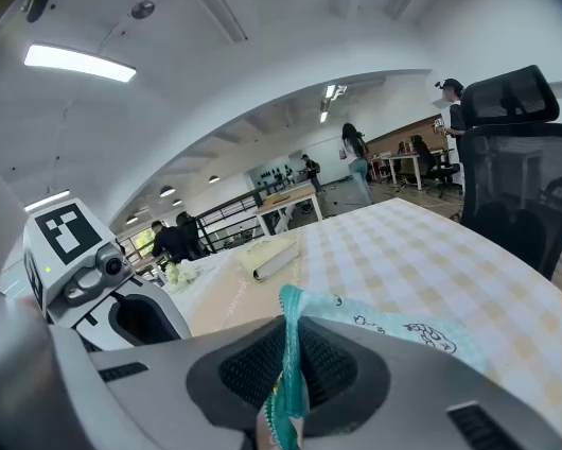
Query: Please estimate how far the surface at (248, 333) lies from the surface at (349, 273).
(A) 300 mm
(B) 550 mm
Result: A
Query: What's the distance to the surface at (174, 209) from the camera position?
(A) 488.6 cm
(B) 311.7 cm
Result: A
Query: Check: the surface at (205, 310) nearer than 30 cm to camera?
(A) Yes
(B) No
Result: B
